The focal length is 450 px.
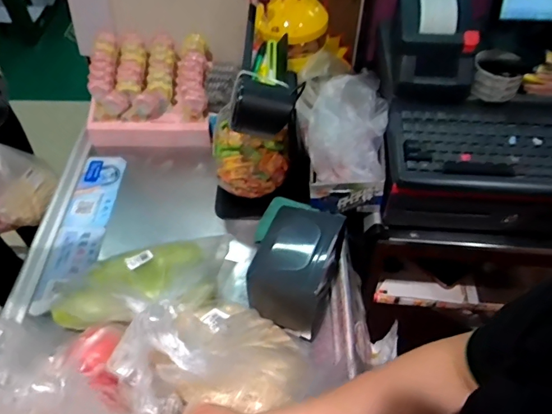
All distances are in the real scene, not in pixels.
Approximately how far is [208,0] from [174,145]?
0.978 ft

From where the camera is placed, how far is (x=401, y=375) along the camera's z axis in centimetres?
41.5

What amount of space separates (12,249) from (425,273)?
131.6cm

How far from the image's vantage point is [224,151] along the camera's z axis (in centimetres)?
73.2

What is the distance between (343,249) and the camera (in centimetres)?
73.2

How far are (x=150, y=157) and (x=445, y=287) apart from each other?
0.657m

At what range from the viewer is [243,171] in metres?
0.731

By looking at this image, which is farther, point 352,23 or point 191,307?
point 352,23

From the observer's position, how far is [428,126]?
2.353 feet

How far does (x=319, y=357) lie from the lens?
63.5 cm

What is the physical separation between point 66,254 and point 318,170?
1.461ft

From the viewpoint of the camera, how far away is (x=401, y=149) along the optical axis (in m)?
0.706

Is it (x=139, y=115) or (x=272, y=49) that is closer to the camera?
(x=272, y=49)

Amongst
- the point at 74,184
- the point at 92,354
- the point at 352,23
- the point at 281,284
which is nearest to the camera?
the point at 92,354

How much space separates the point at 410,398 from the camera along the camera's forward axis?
0.407 m

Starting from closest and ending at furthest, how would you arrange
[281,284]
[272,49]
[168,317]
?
1. [168,317]
2. [281,284]
3. [272,49]

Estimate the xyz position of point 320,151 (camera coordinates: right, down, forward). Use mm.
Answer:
(72, -91, 733)

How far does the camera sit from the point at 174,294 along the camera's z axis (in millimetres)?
616

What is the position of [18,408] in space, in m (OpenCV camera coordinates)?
(-0.173, 0.135, 0.299)

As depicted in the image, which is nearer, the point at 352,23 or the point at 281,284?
the point at 281,284

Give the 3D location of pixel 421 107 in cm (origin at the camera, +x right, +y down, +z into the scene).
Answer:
(24.0, -16.4, 73.9)

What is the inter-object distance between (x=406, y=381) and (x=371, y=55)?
0.878 metres

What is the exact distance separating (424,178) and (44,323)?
61.2 cm
